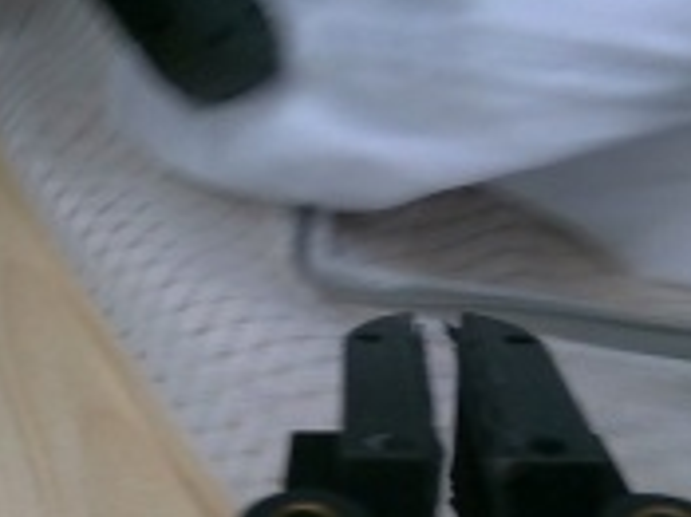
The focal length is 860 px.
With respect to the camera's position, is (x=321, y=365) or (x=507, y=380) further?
(x=321, y=365)

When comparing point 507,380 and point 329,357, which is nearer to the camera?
point 507,380

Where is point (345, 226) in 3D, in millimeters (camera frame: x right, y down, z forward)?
(0, -6, 177)

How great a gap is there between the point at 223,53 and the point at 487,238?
64mm

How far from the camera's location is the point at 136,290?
7.12 inches

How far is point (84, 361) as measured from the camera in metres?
0.17

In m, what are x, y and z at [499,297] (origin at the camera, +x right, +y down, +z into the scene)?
(0.031, 0.008, 0.170)

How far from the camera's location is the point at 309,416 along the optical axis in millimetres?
159

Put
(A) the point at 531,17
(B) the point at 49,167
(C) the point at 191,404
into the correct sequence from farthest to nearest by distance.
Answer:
1. (B) the point at 49,167
2. (C) the point at 191,404
3. (A) the point at 531,17

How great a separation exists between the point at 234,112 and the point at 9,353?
0.07 meters

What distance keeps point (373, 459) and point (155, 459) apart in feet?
0.32

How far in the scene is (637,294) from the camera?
17.3 cm

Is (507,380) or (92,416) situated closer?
(507,380)

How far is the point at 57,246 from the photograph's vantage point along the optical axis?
19.2 centimetres

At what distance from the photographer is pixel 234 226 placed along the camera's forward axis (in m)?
0.18

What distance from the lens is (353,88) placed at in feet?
0.51

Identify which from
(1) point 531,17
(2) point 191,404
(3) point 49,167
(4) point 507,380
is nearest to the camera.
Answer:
(4) point 507,380

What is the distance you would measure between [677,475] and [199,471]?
8.5 cm

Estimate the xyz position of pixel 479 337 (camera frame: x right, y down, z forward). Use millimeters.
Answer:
(14, 9, 91)

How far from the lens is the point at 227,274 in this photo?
177 mm

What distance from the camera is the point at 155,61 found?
0.532 ft

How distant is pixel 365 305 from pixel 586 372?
4.4 centimetres
